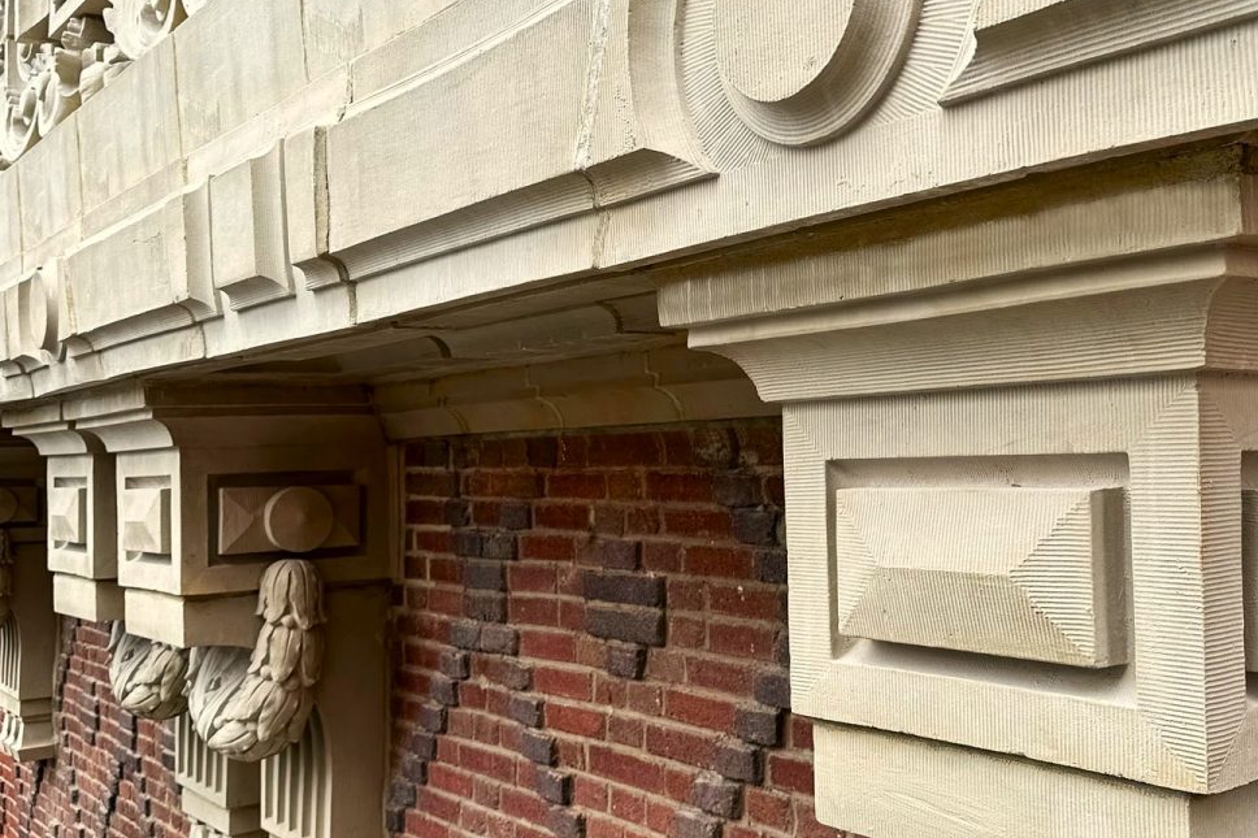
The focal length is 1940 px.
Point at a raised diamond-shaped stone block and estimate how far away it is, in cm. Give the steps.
Pixel: (984, 571)
Opposite edges: (837, 556), (1123, 587)
Apparent size = sqrt((1123 - 837)^2 + (587 - 556)^2) = 288 px
Actual size: about 29.2 cm
Distance = focal length * actual size / apparent size = 1940 * 29.2 / 288 = 196.7 cm
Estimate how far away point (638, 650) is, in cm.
321.6
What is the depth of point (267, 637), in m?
3.77
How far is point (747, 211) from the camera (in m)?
2.04
